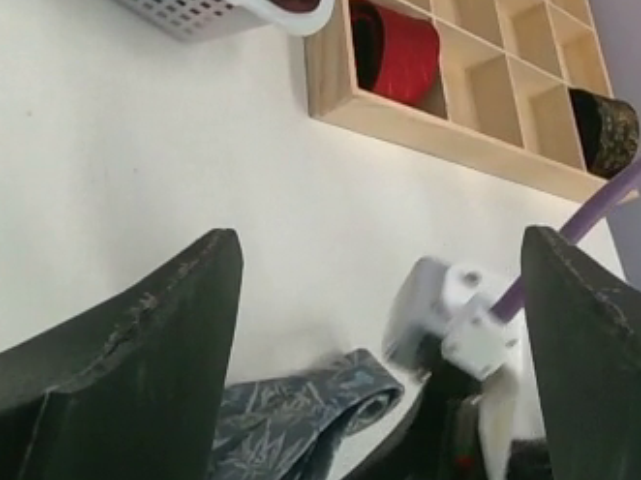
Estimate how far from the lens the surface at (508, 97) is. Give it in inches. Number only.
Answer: 28.3
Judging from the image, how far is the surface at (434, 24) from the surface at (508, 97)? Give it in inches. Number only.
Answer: 4.5
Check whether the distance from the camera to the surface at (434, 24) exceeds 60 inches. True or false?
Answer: False
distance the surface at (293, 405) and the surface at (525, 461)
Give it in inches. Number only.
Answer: 8.4
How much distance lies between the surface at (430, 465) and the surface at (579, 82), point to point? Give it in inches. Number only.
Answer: 27.1
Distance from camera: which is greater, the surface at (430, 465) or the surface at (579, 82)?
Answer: surface at (579, 82)
